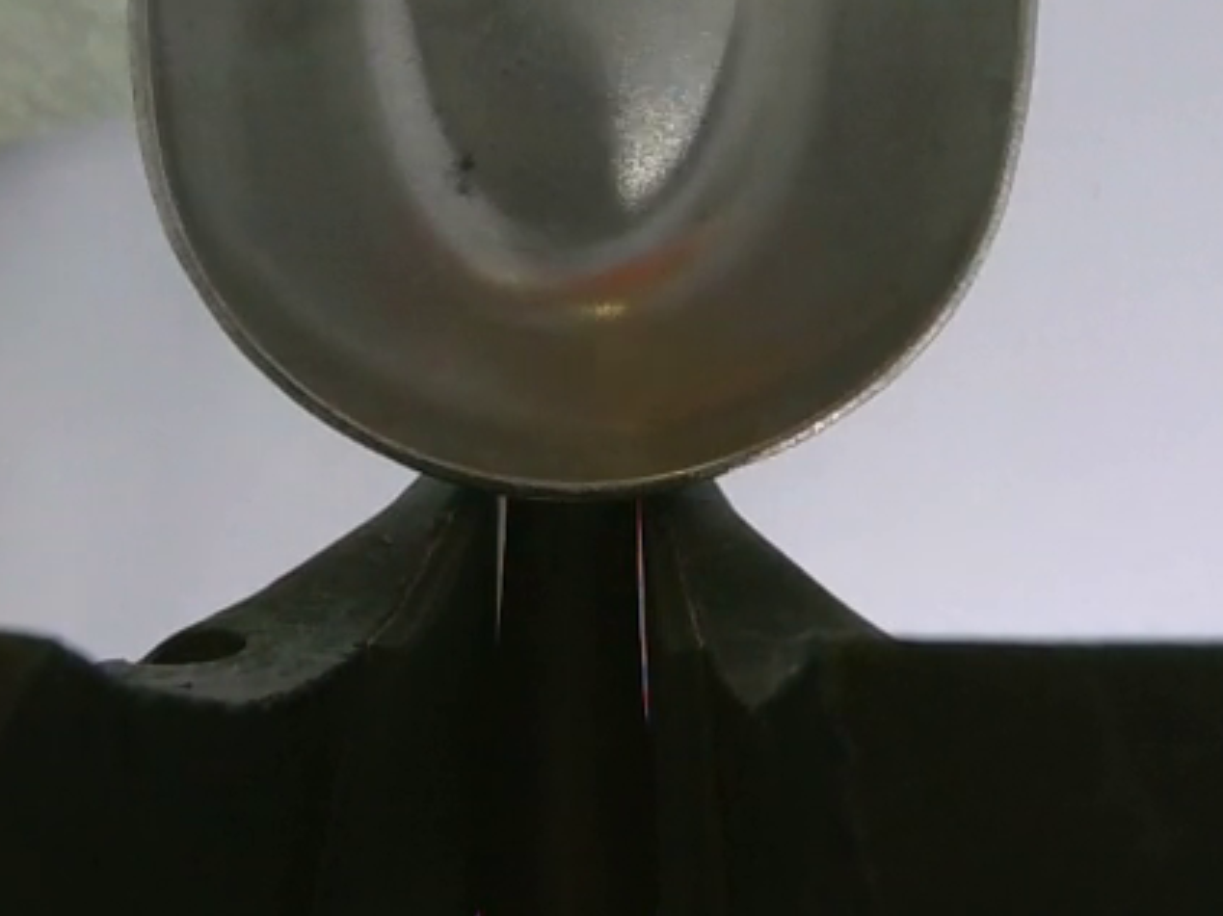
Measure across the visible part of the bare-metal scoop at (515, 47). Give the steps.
Physical size ≈ 8.1 cm
Endpoints: (140, 47), (1024, 47)
Size in pixels = 1024 - 140 = 884 px
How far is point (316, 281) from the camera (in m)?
0.111
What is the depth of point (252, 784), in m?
0.038
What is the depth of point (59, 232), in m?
0.441
